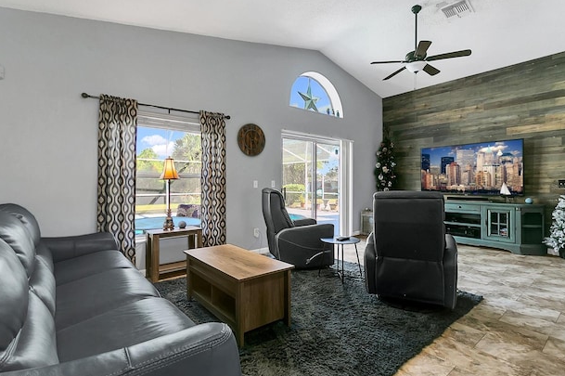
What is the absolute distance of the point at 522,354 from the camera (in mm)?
1985

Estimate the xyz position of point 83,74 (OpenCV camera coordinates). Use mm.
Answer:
(-2192, -1245, 3297)

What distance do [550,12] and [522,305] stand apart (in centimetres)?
389

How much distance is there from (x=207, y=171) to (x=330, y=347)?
2797 millimetres

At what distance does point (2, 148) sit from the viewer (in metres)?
2.91

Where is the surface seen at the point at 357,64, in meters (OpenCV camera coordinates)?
(1.47, -2.41, 5.76)

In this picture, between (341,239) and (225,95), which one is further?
(225,95)

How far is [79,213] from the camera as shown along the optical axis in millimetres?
3297

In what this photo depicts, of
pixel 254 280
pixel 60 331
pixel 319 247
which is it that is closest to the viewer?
pixel 60 331

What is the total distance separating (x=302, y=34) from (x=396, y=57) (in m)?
1.84

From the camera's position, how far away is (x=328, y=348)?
6.69 feet

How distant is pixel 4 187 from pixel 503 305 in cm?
489

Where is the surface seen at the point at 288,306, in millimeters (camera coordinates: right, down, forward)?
(45, 934, 2338)

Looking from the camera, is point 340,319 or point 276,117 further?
point 276,117

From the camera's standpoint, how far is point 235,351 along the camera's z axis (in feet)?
3.41

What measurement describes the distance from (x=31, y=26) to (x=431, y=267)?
14.7 ft

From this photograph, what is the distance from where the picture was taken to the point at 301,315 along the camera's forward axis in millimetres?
2547

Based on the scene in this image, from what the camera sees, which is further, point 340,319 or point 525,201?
point 525,201

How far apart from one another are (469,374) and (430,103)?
566cm

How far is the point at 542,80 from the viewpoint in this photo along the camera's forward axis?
15.8 ft

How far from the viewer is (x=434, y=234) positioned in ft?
7.97

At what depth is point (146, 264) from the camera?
372 centimetres

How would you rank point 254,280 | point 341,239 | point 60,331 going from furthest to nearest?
point 341,239
point 254,280
point 60,331
